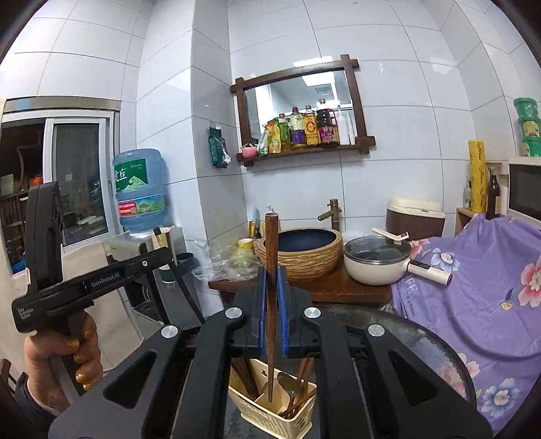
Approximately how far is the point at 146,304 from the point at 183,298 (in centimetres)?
23.9

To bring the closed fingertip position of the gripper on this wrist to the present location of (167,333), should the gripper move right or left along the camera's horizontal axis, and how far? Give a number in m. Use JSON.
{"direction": "left", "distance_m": 0.040}

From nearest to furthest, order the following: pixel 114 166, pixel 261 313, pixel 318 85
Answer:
1. pixel 261 313
2. pixel 114 166
3. pixel 318 85

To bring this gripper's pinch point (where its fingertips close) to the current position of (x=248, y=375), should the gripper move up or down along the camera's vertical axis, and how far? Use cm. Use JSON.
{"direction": "down", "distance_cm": 22.7}

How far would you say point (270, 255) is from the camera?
0.396 ft

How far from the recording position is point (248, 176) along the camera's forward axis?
1.248 m

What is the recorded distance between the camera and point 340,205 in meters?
1.079

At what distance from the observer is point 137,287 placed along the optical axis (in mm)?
882

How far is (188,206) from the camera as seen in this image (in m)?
0.947

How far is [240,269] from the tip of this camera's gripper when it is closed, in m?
0.834

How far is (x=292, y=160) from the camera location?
1.125 meters

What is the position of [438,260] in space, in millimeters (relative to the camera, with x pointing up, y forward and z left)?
(-147, 535, -584)

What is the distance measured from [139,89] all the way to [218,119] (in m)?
0.636

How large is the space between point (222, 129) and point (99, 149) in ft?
2.416

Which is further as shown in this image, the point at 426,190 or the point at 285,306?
the point at 426,190

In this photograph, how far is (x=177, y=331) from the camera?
0.065 m

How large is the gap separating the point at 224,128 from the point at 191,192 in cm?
43.3

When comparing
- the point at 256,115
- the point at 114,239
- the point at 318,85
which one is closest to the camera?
the point at 114,239

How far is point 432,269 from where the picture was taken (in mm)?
521

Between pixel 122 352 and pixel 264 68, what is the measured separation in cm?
192.5

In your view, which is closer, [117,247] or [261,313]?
[261,313]

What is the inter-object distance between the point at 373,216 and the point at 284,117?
0.716m

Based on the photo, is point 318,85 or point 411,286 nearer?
point 411,286

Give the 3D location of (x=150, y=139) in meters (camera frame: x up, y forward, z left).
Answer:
(0.439, 0.971, 0.668)

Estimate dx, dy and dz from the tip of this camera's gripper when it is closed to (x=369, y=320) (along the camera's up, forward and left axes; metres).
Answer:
(-0.270, 0.384, -0.295)

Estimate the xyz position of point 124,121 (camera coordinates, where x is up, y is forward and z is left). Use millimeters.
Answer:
(587, 928, 883)

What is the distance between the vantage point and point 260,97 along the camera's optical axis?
111.1 centimetres
